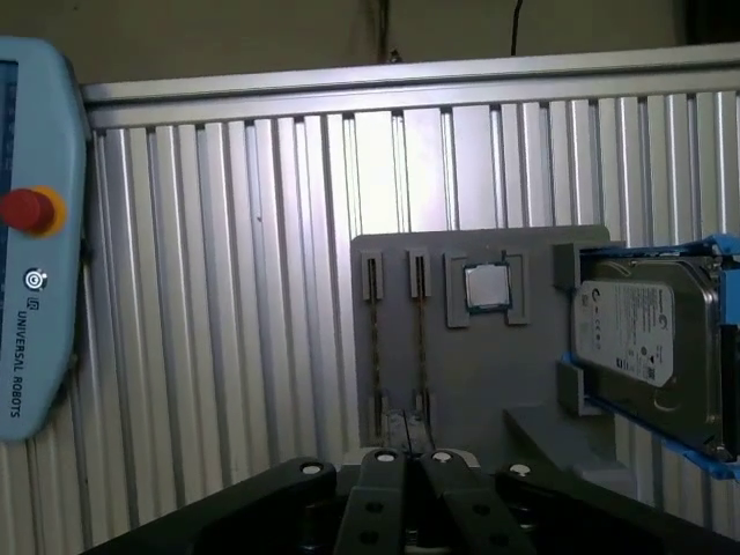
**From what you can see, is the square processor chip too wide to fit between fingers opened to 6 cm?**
no

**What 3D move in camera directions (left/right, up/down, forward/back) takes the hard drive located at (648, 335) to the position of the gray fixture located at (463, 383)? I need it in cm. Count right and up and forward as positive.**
(-8.8, -4.9, 10.0)

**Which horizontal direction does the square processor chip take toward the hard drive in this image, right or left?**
right

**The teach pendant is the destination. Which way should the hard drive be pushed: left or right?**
left

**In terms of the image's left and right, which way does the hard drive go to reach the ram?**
left

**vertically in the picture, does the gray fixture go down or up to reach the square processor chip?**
up

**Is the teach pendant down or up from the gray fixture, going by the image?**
up

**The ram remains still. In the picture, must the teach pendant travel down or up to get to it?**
down

